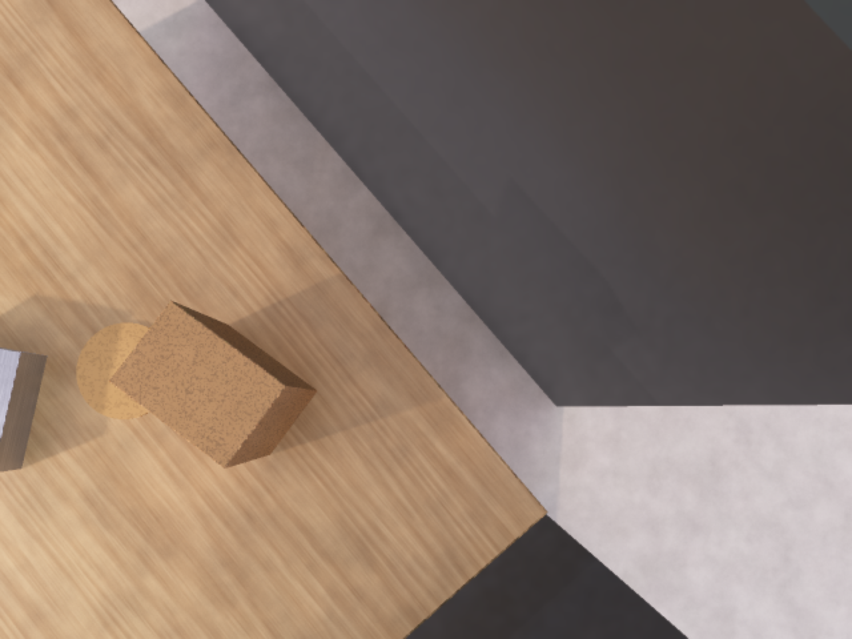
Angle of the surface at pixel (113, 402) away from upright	90°
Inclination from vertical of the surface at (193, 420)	90°
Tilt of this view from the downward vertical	6°
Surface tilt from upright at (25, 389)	0°
